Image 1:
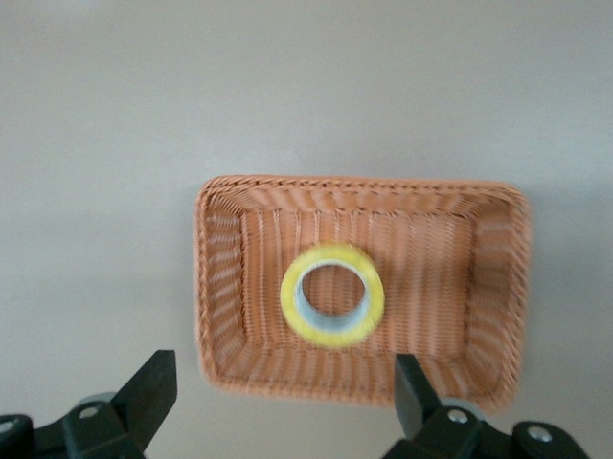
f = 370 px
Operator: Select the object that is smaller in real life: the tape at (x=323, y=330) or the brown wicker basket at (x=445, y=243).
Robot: The tape
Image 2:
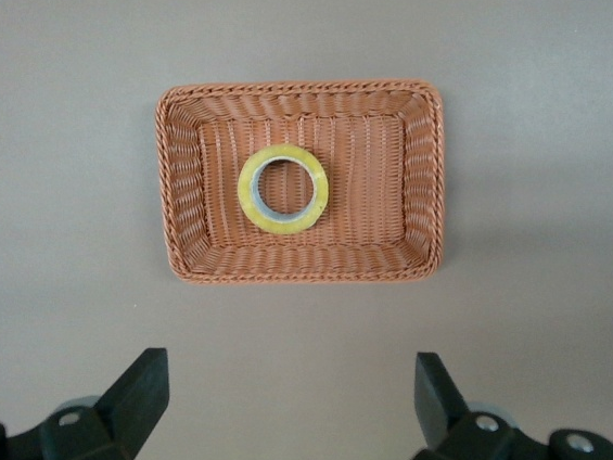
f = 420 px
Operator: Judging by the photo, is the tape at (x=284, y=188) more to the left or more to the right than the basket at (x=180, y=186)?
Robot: Right
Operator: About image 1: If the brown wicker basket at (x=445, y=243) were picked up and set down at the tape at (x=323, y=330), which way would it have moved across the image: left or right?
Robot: Left
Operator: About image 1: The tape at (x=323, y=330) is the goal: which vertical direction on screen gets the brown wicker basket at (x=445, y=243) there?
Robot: Down
